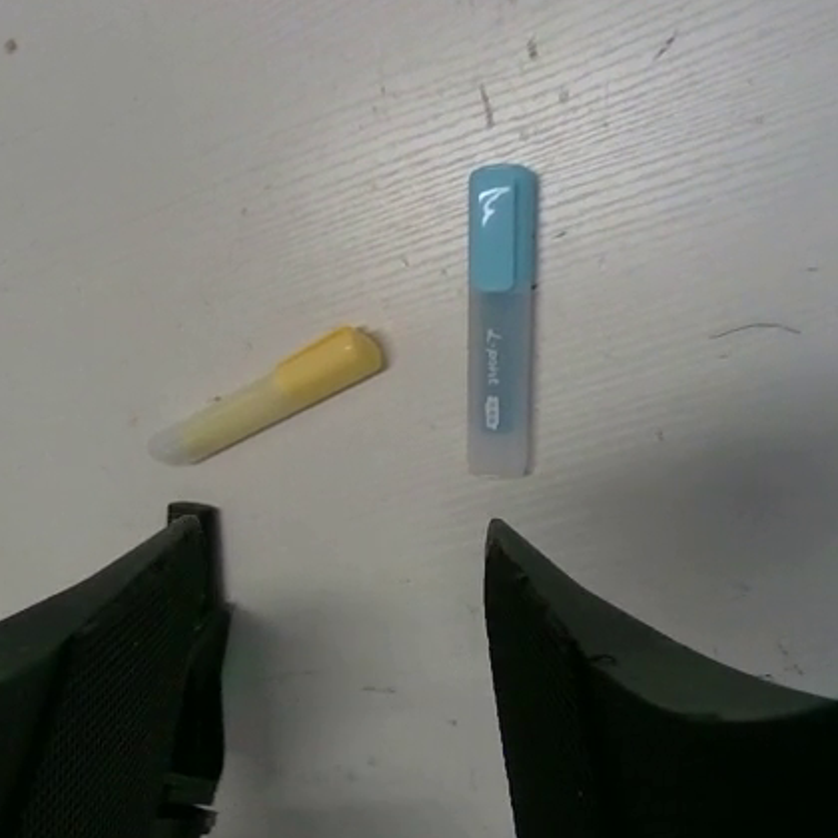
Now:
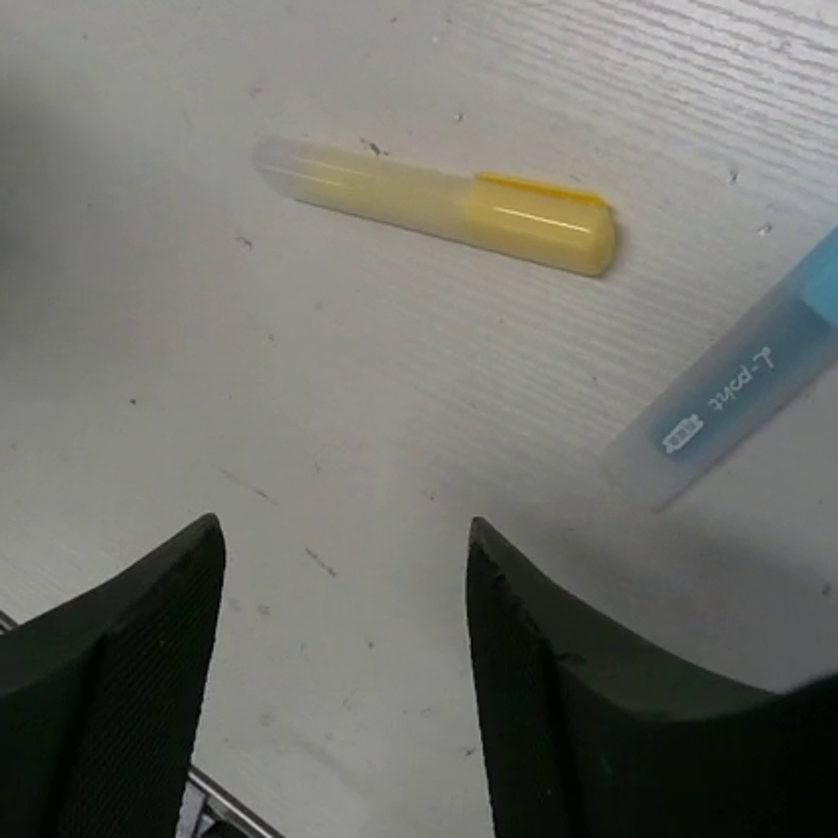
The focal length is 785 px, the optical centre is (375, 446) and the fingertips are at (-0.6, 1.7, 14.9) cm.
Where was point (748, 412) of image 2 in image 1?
[516, 371]
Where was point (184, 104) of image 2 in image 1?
[98, 459]
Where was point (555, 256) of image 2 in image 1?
[350, 375]
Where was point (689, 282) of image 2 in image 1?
[431, 331]
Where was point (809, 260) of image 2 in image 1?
[470, 270]
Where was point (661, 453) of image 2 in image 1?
[493, 434]
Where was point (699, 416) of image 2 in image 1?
[491, 395]
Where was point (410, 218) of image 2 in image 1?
[260, 419]
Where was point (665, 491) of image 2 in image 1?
[521, 456]
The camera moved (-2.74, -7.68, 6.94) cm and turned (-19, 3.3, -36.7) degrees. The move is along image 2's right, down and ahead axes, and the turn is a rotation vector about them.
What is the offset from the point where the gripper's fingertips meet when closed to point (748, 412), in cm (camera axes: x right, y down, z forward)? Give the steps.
Same point in image 1: (516, 371)
Lens distortion: small
Without the rotation = (516, 371) rotated by (19, -3.3, 36.7) degrees = (582, 206)
Parallax in y = 206 - 412 = -206 px
Pixels from centre = 206 - 446 = -240 px
Depth = (focal length × move down - pixels from centre × move ahead) / parallax = (785 × (-7.68) - (-240) × 6.94) / (-206) = (-6028.8 - (-1665.6)) / (-206) = -4363.2 / (-206) = 21.2 cm
Right of the camera = (x - centre x) × depth / focal length = (748 - 375) × 21.2 / 785 = 10.1 cm
Down from the camera = (y - centre y) × depth / focal length = (412 - 446) × 21.2 / 785 = -0.9 cm
From the fingertips = (right, down, depth) - fingertips = (10.1, -0.9, 21.2) - (-0.6, 1.7, 14.9) = (10.7, -2.6, 6.3) cm
Between the fingers? no
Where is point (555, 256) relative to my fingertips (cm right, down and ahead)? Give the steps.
Same point in image 1: (350, 375)
Lens distortion: small
Without the rotation = (350, 375) rotated by (19, -3.3, 36.7) degrees = (441, 97)
Parallax in y = 97 - 256 = -159 px
Pixels from centre = 97 - 446 = -349 px
Depth = (focal length × move down - pixels from centre × move ahead) / parallax = (785 × (-7.68) - (-349) × 6.94) / (-159) = (-6028.8 - (-2422.06)) / (-159) = -3606.74 / (-159) = 22.7 cm
Right of the camera = (x - centre x) × depth / focal length = (555 - 375) × 22.7 / 785 = 5.2 cm
Down from the camera = (y - centre y) × depth / focal length = (256 - 446) × 22.7 / 785 = -5.5 cm
From the fingertips = (right, down, depth) - fingertips = (5.2, -5.5, 22.7) - (-0.6, 1.7, 14.9) = (5.8, -7.2, 7.8) cm
Between the fingers? no
